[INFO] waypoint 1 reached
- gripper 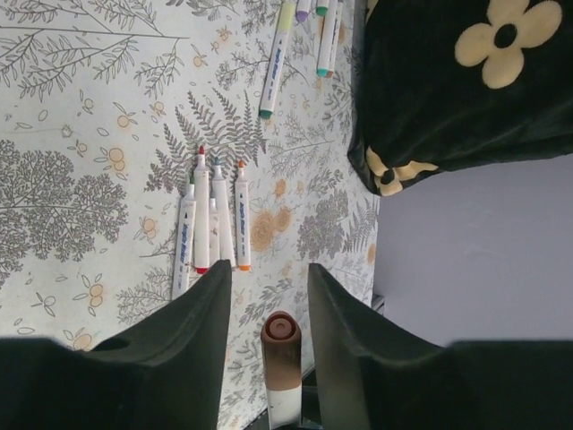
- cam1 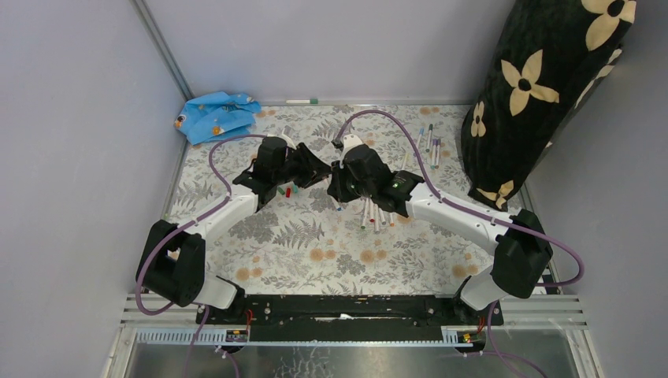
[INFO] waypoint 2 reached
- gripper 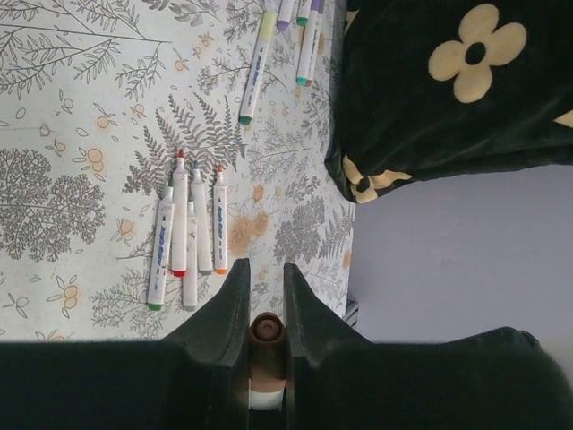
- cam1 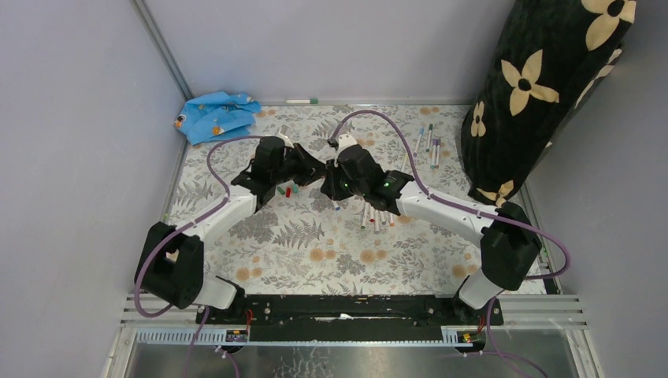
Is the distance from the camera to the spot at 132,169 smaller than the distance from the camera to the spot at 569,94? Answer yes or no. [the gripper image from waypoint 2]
Yes
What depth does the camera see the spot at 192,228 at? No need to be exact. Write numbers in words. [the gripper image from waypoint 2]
Thirty-four centimetres
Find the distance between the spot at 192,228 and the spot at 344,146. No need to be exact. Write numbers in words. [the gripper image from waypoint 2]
Thirty-three centimetres
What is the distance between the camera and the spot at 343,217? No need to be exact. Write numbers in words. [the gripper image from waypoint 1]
Sixty centimetres
